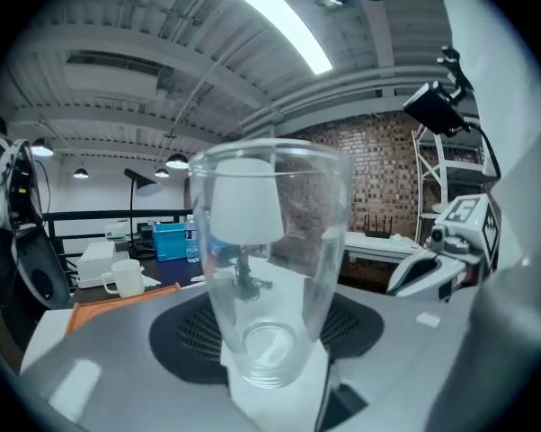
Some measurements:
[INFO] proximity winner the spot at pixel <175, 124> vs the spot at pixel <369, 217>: spot at pixel <369, 217>
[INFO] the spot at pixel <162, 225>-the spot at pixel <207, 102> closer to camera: spot at pixel <162, 225>
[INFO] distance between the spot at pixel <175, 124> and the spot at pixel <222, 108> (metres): 1.0
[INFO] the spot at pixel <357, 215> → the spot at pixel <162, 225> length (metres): 2.1
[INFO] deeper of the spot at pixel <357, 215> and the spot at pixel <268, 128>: spot at pixel <268, 128>
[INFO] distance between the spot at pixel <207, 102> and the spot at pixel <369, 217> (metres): 3.2
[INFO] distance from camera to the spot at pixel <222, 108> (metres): 2.2
